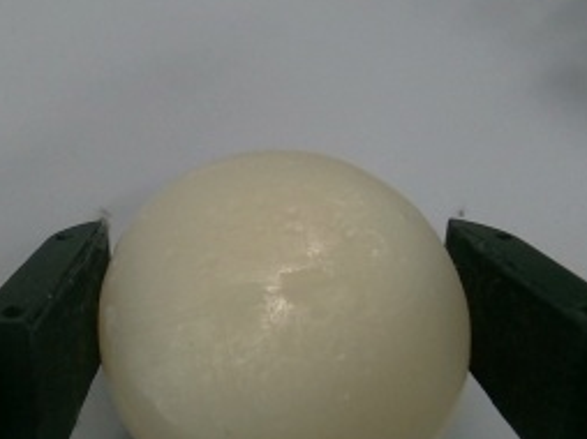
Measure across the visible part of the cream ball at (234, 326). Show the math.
True size: about 5.9 cm
Opposite edges: (100, 326), (467, 326)
Apparent size = 467 - 100 = 367 px
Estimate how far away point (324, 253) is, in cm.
7.8
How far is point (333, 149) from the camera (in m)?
0.15
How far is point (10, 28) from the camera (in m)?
0.16
